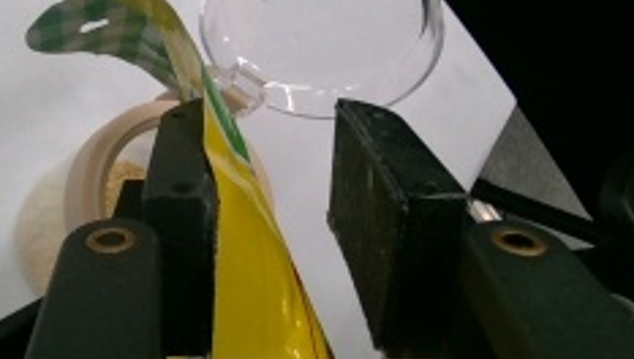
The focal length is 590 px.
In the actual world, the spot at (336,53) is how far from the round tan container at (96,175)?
~0.095 m
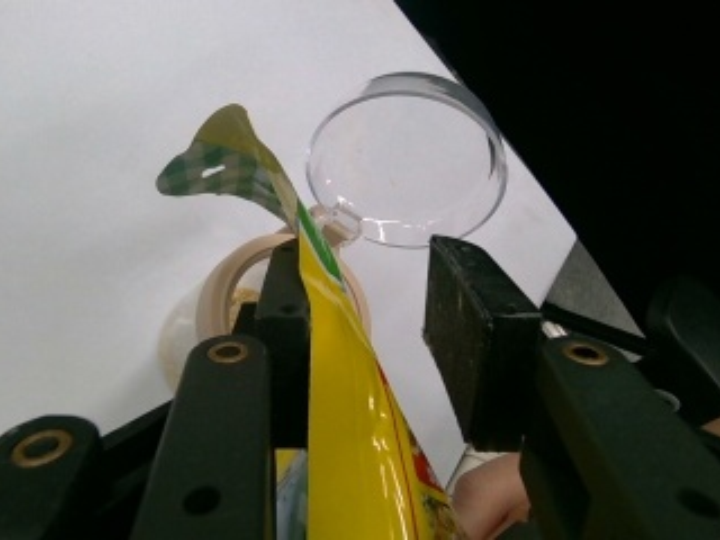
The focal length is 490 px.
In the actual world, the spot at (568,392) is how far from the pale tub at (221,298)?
~0.155 m
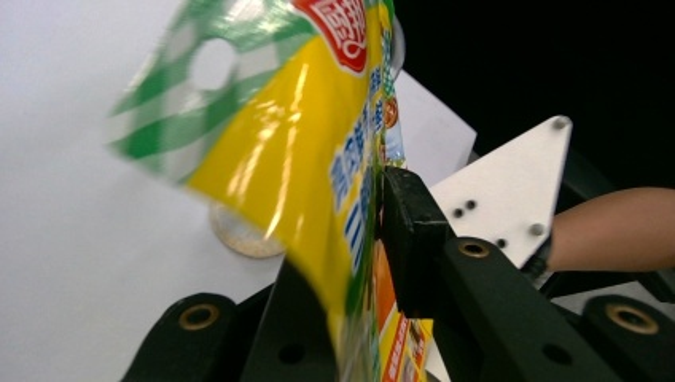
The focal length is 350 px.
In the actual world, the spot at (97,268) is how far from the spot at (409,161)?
~0.338 m
